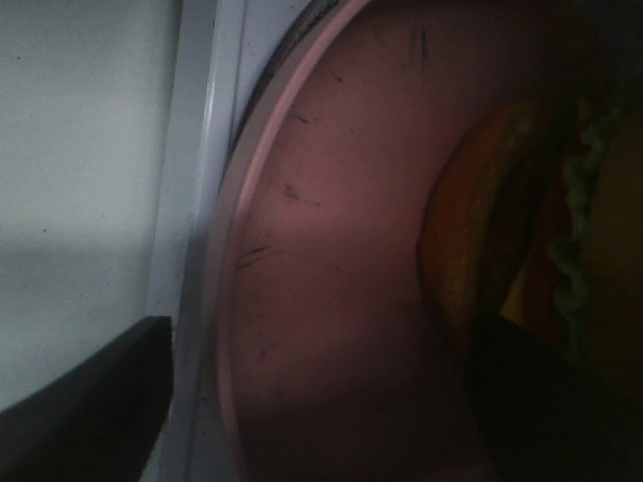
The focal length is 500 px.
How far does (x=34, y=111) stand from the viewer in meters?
0.155

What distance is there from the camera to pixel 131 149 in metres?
0.172

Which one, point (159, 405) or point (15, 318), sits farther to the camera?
point (15, 318)

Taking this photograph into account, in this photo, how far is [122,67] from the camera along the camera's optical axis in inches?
6.59

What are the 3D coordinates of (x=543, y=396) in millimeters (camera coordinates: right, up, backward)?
(38, -30, -88)

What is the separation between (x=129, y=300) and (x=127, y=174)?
0.145 feet

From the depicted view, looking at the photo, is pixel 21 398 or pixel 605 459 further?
pixel 21 398

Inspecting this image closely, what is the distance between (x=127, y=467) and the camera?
0.309ft

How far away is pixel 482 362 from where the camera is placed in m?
0.113

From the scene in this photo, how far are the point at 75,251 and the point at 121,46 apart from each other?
6.9cm

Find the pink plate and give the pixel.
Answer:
[332,302]

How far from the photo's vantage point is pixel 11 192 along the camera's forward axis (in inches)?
6.04

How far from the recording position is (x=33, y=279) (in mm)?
159

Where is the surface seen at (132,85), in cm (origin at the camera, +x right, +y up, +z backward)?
(-6.4, 4.5, -17.0)

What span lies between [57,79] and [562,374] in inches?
6.25

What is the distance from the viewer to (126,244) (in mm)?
175

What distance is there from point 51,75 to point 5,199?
0.040 m

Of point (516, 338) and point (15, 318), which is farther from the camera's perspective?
point (15, 318)
